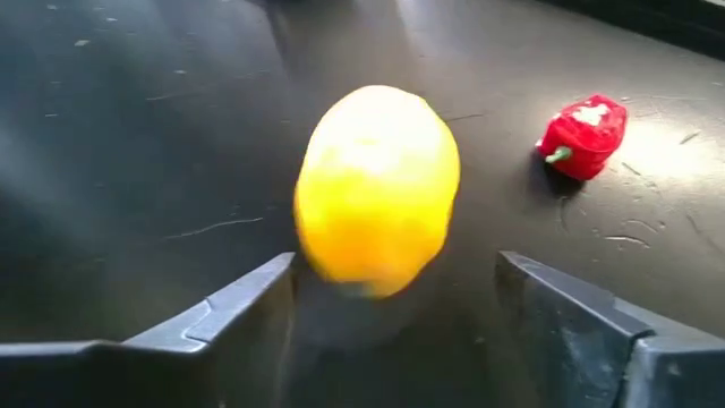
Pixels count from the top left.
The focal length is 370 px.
(1) Say whether the yellow lemon at <377, 180> is less than 20 mm from the pincer tips.
Solution: no
